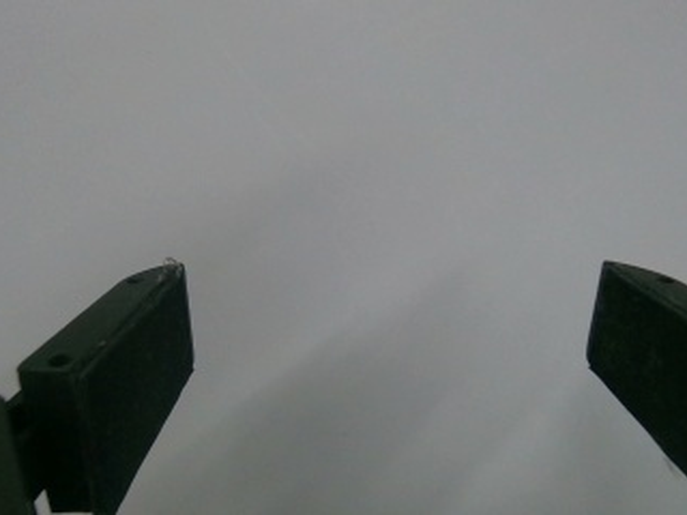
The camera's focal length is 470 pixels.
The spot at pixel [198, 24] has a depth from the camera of 238 millimetres.
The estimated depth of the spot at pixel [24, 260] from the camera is 160 millimetres.
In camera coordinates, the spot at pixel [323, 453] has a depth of 126 millimetres.
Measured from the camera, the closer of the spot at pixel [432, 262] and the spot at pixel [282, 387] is the spot at pixel [282, 387].
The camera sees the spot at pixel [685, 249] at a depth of 162 millimetres.
